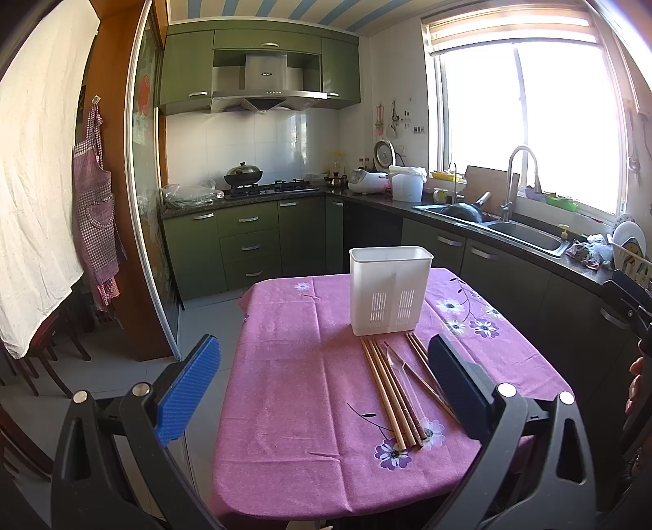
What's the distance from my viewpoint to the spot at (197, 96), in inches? Estimated at 53.9 inches.
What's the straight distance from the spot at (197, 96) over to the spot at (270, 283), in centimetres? It's about 168.7 centimetres.
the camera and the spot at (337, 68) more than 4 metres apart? No
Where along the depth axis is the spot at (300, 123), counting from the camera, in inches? It's about 85.8 inches away.
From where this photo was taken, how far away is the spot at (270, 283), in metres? I'd say 0.672 metres.
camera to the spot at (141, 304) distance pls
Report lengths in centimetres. I'd estimate 108.9 centimetres.
